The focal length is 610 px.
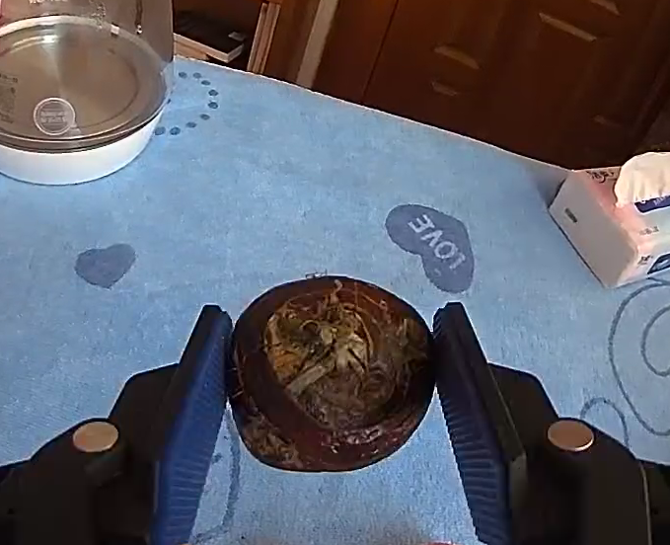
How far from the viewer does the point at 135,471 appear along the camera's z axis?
7.4cm

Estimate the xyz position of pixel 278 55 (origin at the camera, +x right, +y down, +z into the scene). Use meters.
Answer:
(-0.123, -0.465, 1.250)

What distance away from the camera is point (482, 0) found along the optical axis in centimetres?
121.6

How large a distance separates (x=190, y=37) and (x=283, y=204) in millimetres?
1008

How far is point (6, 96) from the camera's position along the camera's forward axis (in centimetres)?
29.4

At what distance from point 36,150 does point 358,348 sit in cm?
27.9

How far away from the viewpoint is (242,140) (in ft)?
1.39

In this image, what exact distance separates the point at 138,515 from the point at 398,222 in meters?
0.36

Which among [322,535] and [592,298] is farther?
[592,298]

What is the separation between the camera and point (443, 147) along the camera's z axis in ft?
1.63

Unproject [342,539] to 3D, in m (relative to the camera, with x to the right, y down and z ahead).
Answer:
(0.004, 0.122, 0.256)

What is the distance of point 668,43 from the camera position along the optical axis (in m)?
1.16

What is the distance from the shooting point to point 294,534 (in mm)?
252

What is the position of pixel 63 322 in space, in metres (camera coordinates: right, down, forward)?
(-0.134, 0.029, 0.282)

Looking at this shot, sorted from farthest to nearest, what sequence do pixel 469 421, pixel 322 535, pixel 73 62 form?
pixel 73 62 → pixel 322 535 → pixel 469 421

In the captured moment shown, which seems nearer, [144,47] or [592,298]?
[144,47]

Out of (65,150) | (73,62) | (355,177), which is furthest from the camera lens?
(355,177)

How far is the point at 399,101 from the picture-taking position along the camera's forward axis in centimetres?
142.1

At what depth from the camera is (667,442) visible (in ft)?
1.11

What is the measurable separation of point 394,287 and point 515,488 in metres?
0.30

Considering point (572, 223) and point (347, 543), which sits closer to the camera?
point (347, 543)

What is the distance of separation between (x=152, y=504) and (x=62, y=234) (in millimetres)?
283

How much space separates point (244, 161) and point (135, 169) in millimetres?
77
